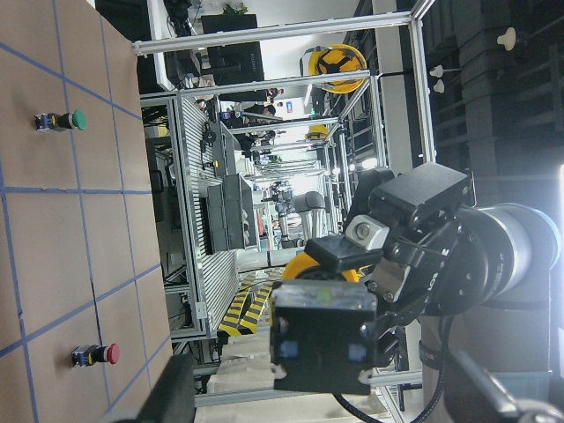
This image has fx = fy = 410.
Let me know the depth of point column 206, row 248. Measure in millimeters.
2125 mm
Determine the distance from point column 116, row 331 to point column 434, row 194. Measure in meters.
0.930 m
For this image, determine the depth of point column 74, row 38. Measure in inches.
36.3 in
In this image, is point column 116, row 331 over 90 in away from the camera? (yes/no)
No
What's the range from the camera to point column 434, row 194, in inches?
9.4 in
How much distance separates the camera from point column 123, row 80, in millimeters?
1204 mm
